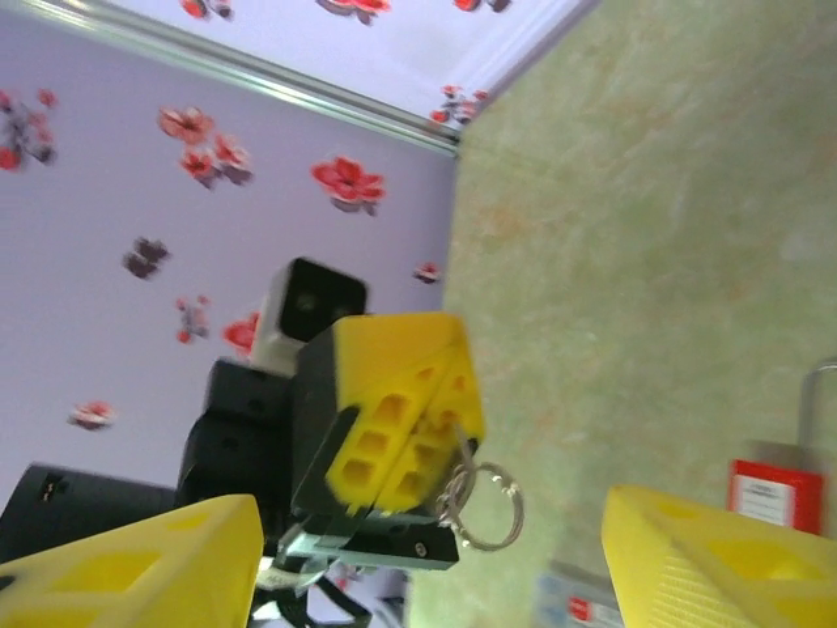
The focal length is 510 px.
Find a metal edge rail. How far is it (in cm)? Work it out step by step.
Pixel: (111, 25)
Endpoints: (226, 81), (236, 52)
Apparent size = √((236 − 226)² + (81 − 52)²) = 31 px
Physical size ≈ 4.3 cm
Distance = focal length × physical size ÷ apparent size = 510 × 4.3 ÷ 31 = 70.7 cm
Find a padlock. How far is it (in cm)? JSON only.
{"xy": [777, 487], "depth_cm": 26.2}
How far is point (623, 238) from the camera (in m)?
0.43
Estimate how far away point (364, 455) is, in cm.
14.9
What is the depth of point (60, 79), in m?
0.65
